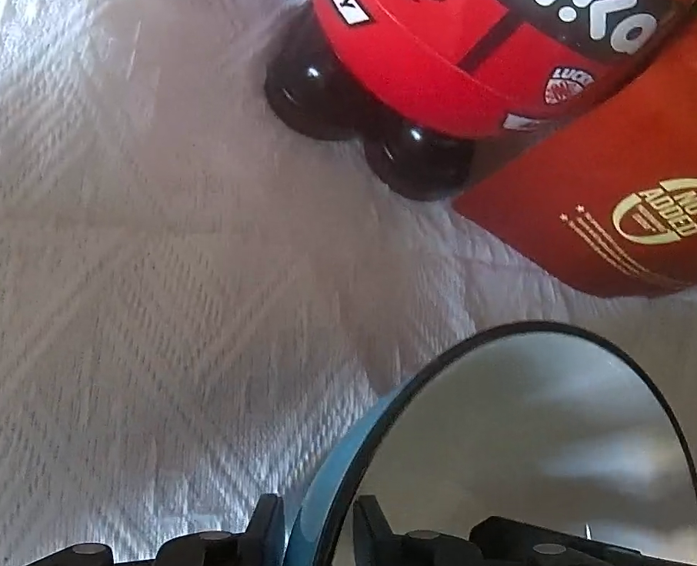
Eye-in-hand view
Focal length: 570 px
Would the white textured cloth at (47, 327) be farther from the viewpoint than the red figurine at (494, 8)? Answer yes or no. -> Yes.
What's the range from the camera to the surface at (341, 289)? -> 19.6 centimeters.
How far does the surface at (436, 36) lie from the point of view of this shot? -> 13.8 centimeters.
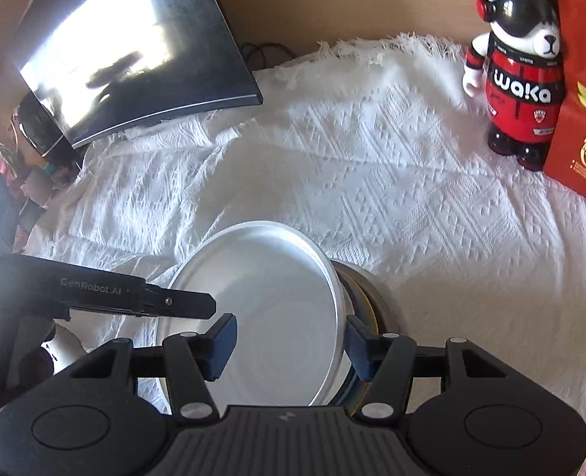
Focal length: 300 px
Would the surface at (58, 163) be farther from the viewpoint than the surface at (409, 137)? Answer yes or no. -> Yes.
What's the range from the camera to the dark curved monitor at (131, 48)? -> 40.0 centimeters.
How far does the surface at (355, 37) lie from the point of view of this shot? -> 38.7 centimeters.
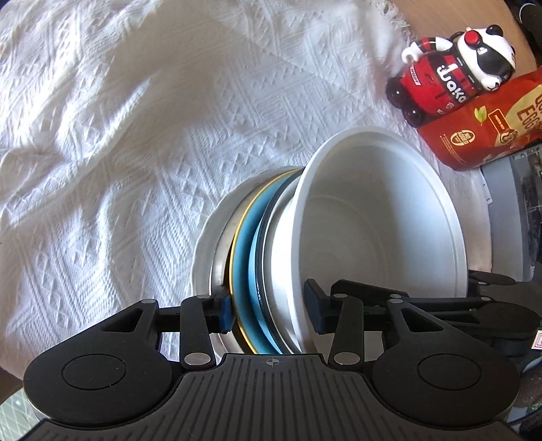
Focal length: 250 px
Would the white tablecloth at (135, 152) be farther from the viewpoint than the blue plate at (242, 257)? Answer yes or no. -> Yes.
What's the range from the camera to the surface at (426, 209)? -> 14.5 centimeters.
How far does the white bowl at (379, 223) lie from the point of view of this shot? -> 17.1 centimeters.
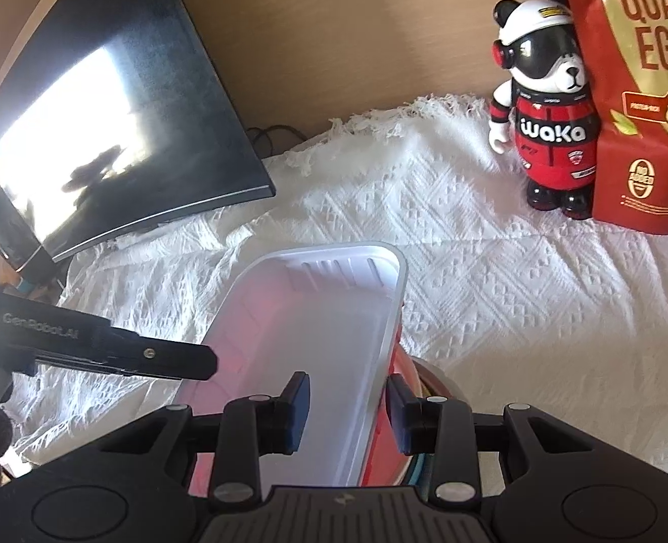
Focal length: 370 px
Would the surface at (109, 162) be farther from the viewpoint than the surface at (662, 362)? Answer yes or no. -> Yes.
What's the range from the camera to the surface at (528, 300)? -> 33.0 centimeters.
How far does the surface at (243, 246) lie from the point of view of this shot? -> 47.2 centimeters.
